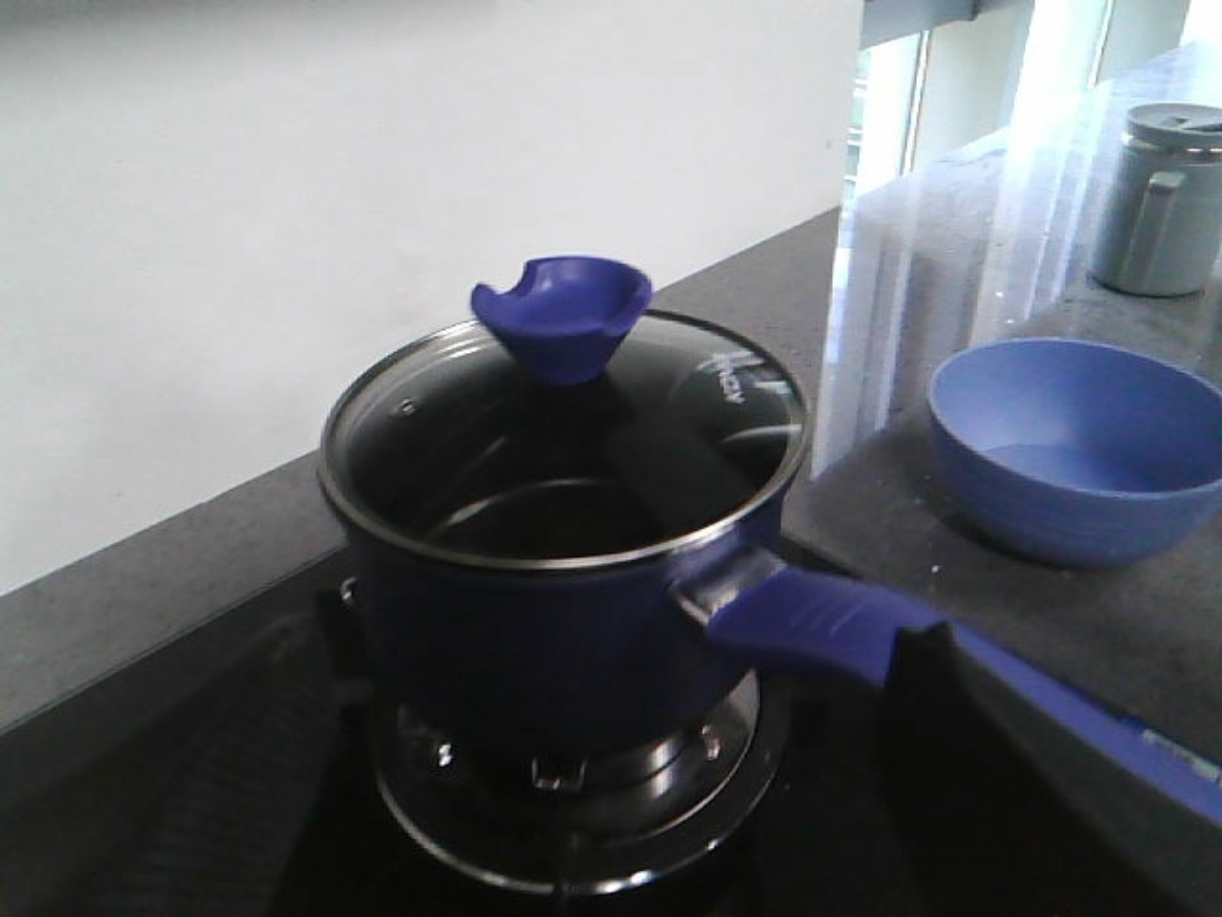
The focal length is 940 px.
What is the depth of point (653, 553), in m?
0.27
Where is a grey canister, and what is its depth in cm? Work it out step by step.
Position in the image: (1159, 224)
Opposite edges: (1149, 295), (1181, 103)
Span in the image = √((1181 − 1149)² + (295 − 103)²) = 195 px
Real span ≈ 14.7 cm
Depth = focal length × real span ÷ span in the image = 940 × 14.7 ÷ 195 = 70.9 cm
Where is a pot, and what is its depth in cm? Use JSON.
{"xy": [592, 467], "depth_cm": 30.8}
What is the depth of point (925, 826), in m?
0.09
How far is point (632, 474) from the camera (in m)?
0.30
